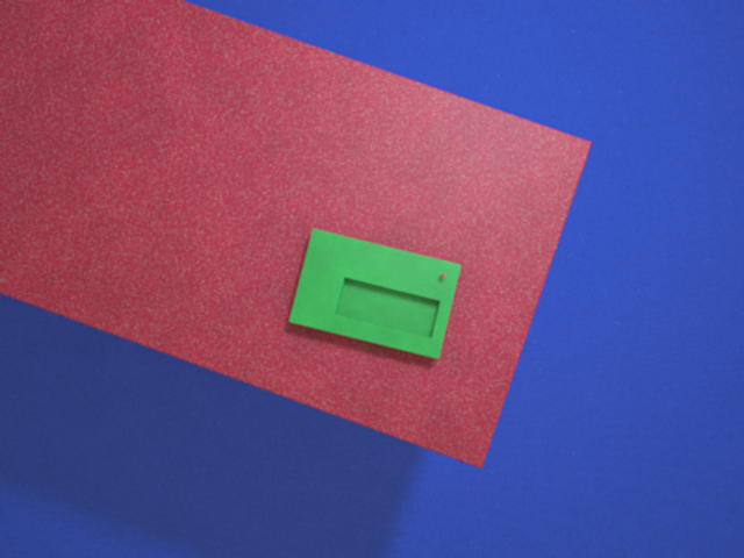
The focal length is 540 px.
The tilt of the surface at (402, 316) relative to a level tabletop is 0°.
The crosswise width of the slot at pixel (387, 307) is 54 mm.
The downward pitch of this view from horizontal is 86°.
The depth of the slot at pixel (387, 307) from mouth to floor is 13 mm.
